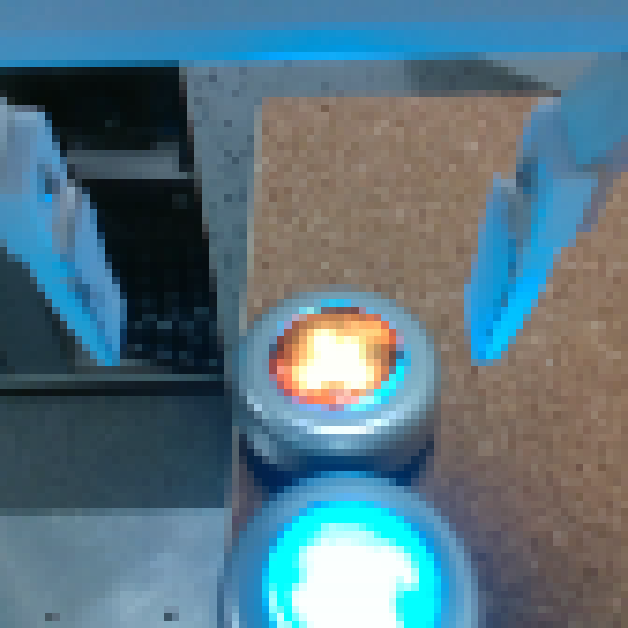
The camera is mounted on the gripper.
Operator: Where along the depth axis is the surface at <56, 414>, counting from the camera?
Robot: approx. 2.029 metres
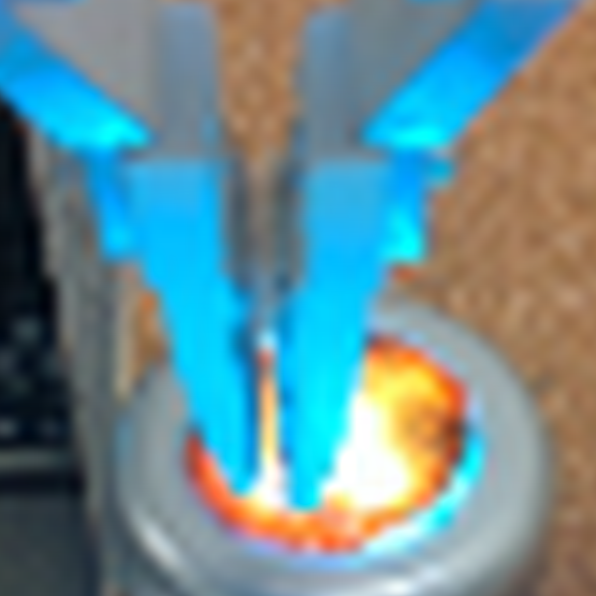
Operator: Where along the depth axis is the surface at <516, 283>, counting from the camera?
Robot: approx. 0.305 metres
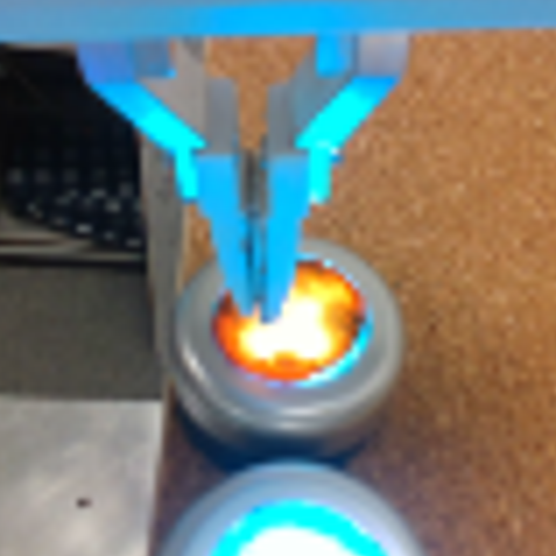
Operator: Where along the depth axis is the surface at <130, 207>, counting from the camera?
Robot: approx. 2.017 metres
